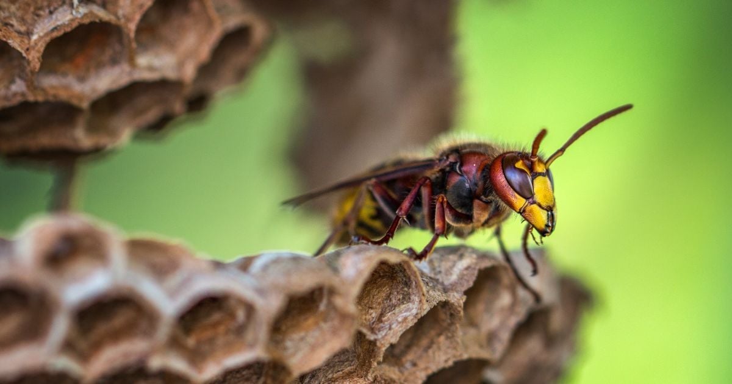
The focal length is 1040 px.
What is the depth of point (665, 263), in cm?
8.1
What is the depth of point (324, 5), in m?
0.088
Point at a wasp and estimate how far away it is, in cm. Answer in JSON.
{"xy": [453, 194], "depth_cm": 7.0}
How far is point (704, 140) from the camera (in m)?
0.080
